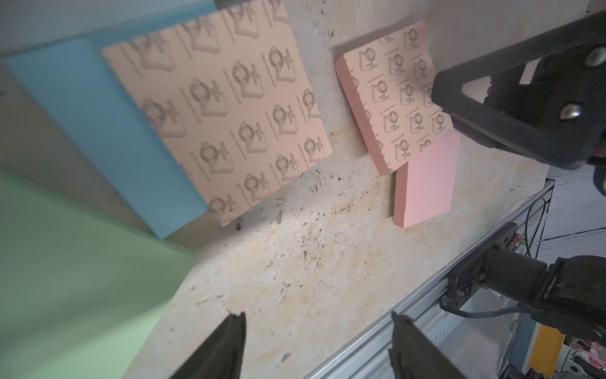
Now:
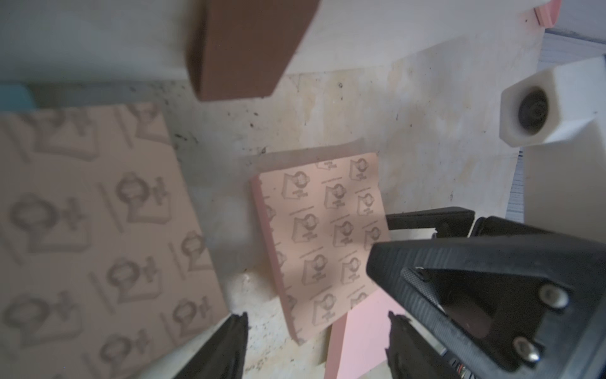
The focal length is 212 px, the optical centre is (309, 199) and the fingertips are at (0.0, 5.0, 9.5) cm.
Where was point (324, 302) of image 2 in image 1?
[401, 145]
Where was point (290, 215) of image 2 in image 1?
[368, 83]
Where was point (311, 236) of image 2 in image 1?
[385, 97]
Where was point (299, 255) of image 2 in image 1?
[379, 111]
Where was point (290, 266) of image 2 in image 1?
[374, 119]
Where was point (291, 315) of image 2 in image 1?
[381, 154]
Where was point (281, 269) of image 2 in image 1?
[370, 122]
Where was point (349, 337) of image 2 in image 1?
[410, 193]
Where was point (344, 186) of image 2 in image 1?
[402, 55]
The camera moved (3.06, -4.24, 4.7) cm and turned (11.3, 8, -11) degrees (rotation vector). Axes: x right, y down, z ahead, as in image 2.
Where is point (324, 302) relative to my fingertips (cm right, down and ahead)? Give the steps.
In image 1: (401, 145)
Lens distortion: small, but non-square pixels can throw off triangulation
Depth by eye ~ 10.0 cm
Right of the camera ~ 0.7 cm
Down from the camera ~ 4.5 cm
From the fingertips = (right, down, depth) - fingertips = (0.7, 4.5, 10.0) - (0.0, 5.0, 9.5) = (0.7, -0.5, 0.5) cm
If I closed now, would that point be between the fingertips? maybe
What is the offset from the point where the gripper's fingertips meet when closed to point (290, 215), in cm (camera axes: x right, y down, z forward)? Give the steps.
In image 1: (368, 83)
Lens distortion: small, but non-square pixels can throw off triangulation
Depth by eye ~ 9.2 cm
Right of the camera = (x - centre x) * depth / focal length = (290 - 309) * 9.2 / 212 = -0.8 cm
Down from the camera = (y - centre y) * depth / focal length = (215 - 199) * 9.2 / 212 = 0.7 cm
From the fingertips = (right, down, depth) - fingertips = (-0.8, 0.7, 9.2) - (0.0, 5.0, 9.5) = (-0.8, -4.3, -0.3) cm
If I closed now, would that point be between the fingertips? no
